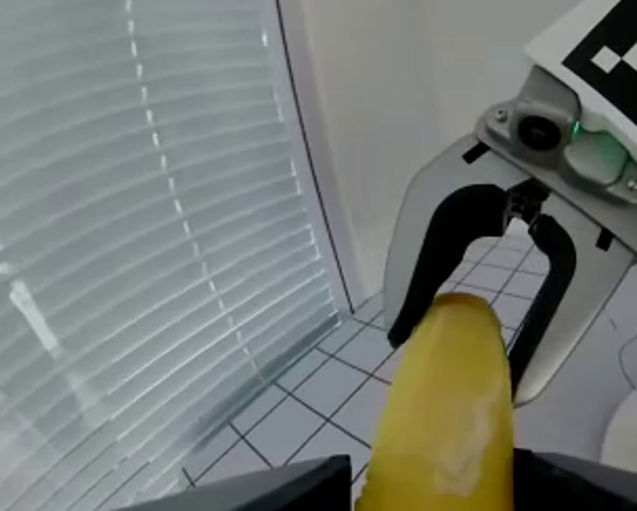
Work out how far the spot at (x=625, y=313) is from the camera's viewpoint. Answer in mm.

257 mm

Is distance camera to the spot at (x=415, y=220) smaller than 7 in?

yes

